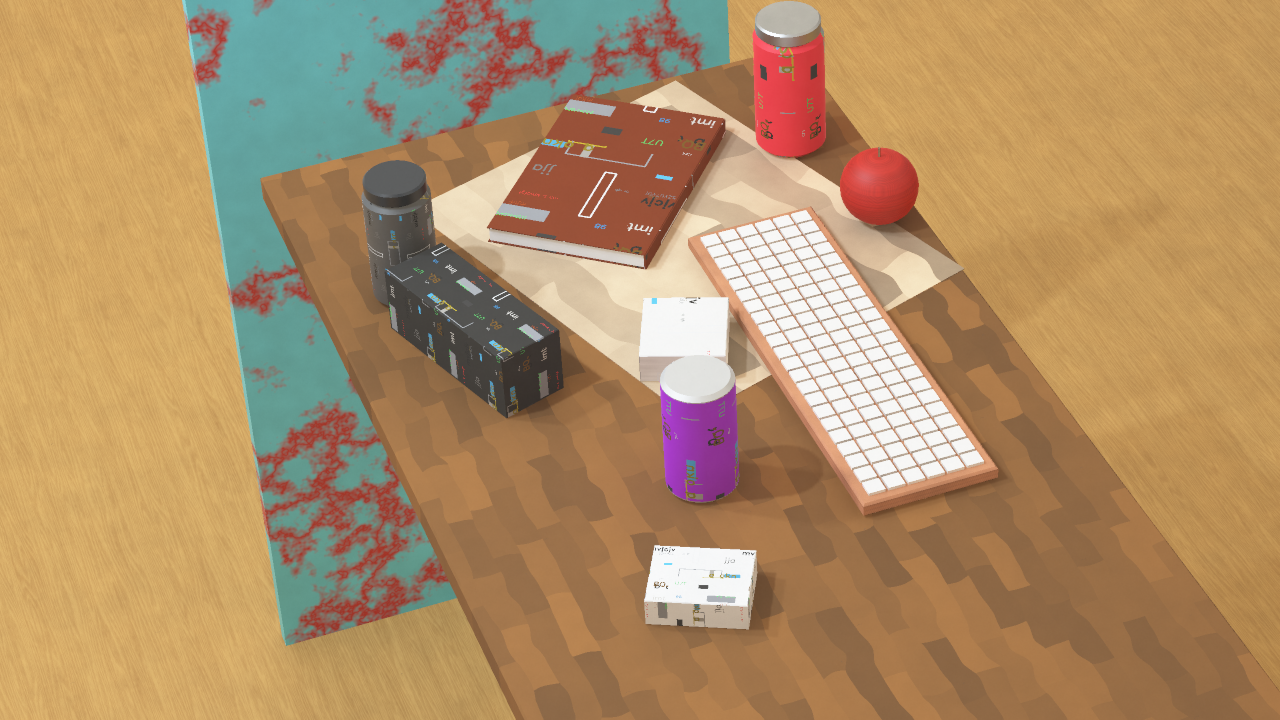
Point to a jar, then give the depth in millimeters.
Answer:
(395, 217), 3149 millimeters

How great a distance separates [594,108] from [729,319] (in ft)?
1.217

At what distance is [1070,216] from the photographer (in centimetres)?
471.9

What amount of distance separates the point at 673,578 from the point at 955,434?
1.041 feet

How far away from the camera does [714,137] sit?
339.4 cm

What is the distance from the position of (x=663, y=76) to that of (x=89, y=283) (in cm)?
122.6

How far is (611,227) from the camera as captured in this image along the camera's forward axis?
3280 millimetres

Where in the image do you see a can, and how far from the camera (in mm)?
(699, 428), 2921 mm

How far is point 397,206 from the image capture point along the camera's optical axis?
10.317 ft

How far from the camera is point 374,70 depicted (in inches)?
144.16

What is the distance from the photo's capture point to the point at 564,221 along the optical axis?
3292mm

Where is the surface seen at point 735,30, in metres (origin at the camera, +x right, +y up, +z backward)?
(0.146, 0.505, -5.137)

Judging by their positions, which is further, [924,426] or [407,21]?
[407,21]

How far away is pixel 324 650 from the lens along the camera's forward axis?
13.436ft

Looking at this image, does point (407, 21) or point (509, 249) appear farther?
point (407, 21)

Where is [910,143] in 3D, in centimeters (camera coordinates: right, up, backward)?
(39.3, 31.5, -487.8)

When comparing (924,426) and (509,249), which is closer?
(924,426)

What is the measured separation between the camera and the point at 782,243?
3.247 m

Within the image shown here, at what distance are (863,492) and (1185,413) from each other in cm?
150.2
